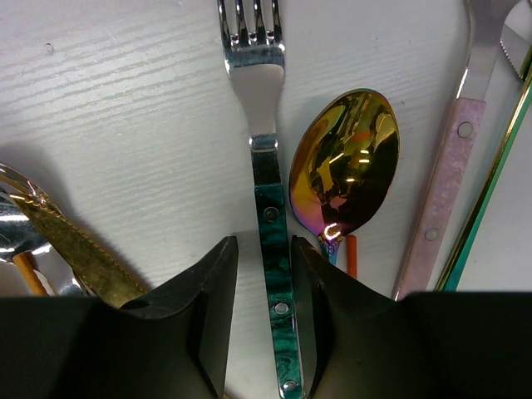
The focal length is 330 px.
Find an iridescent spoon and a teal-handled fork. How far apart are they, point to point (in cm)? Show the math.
Iridescent spoon: at (345, 162), depth ~ 11.5 cm
Teal-handled fork: at (253, 83), depth ~ 13.2 cm
Offset in the image plane ~ 4.7 cm
Depth offset = 13.2 - 11.5 = 1.7 cm
Total distance = sqrt(offset in the image plane**2 + depth offset**2) = sqrt(4.7**2 + 1.7**2) = 5.0 cm
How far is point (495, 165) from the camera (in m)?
0.143
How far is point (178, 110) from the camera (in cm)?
13.5
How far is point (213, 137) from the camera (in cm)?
13.8
